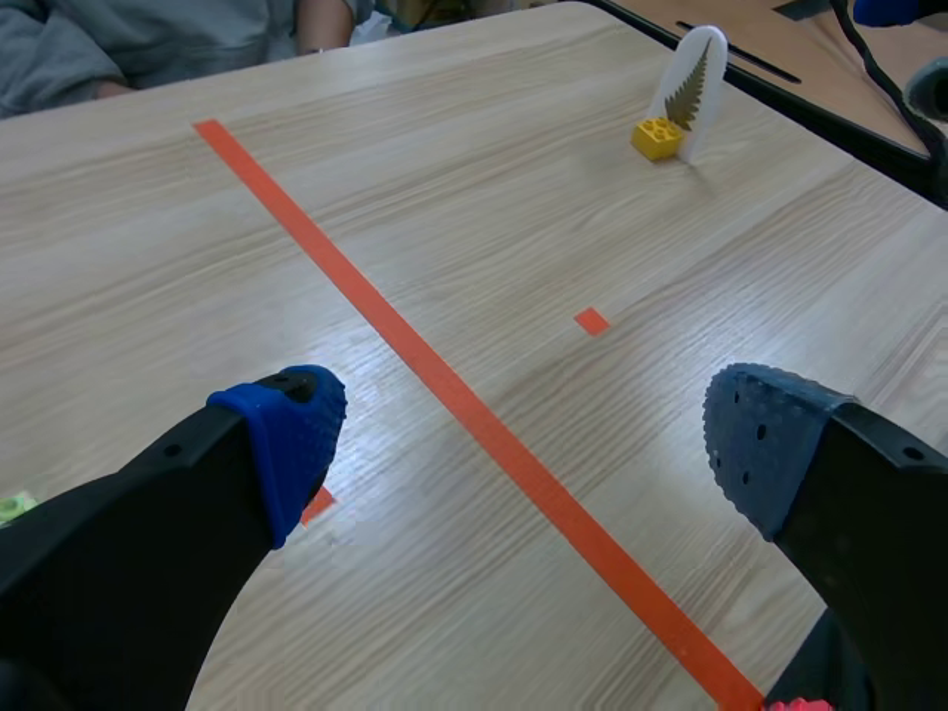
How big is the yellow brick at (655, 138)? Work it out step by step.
Actual span ≈ 4.4 cm
Endpoints: (638, 125), (676, 153)
Span in the image = √((676 - 638)² + (153 - 125)²) = 47 px
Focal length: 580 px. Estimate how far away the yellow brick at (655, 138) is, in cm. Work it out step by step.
Depth = focal length · actual span / span in the image = 580 · 4.4 / 47 = 54.3 cm
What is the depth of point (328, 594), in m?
0.264
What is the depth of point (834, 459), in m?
0.086
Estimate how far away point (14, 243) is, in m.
0.355
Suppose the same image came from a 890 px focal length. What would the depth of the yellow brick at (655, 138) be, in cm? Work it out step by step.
Depth = focal length · actual span / span in the image = 890 · 4.4 / 47 = 83.3 cm
